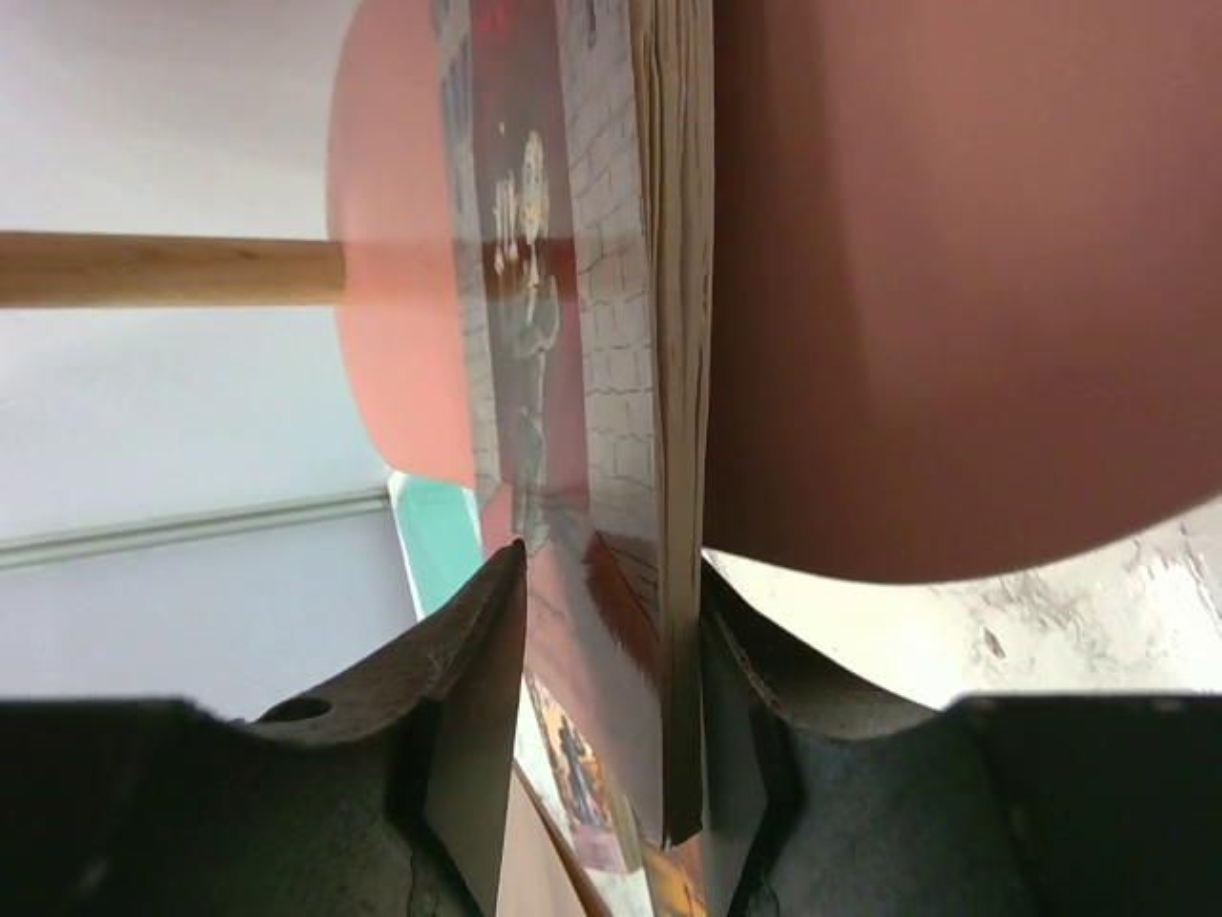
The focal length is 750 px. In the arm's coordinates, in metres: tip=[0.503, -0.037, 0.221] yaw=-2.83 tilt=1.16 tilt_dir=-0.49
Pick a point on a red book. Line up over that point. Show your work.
Red book: at (556, 344)
Spot straight below the gripper: (597, 564)
Gap right in the image ≈ -0.002 m
Gap up in the image ≈ 0.043 m
Image right, in the arm's axes = (cos(yaw), sin(yaw)) = (cos(-2.83), sin(-2.83)) = (-0.952, -0.307)
Image up, in the arm's axes = (-sin(yaw), cos(yaw)) = (0.307, -0.952)
Move = gap right × image right + gap up × image up = -0.002 × (-0.952, -0.307) + 0.043 × (0.307, -0.952) = (0.015, -0.040) m
Target = tip + move = (0.503, -0.037) + (0.015, -0.040) = (0.518, -0.077) m
Length of the move = √(0.015² + (-0.040)²) = 0.043 m
Lined up before moving (within 0.02 m)? 0.043 ≥ 0.02, so no
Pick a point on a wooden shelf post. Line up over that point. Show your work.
Wooden shelf post: at (172, 268)
Spot straight below the gripper: (597, 564)
Gap right in the image ≈ -0.238 m
Gap up in the image ≈ 0.077 m
Image right, in the arm's axes = (cos(yaw), sin(yaw)) = (cos(-2.83), sin(-2.83)) = (-0.952, -0.307)
Image up, in the arm's axes = (-sin(yaw), cos(yaw)) = (0.307, -0.952)
Move = gap right × image right + gap up × image up = -0.238 × (-0.952, -0.307) + 0.077 × (0.307, -0.952) = (0.250, 0.000) m
Target = tip + move = (0.503, -0.037) + (0.250, 0.000) = (0.753, -0.037) m
Length of the move = √(0.250² + 0.000²) = 0.250 m
Lined up before moving (within 0.02 m)? 0.250 ≥ 0.02, so no
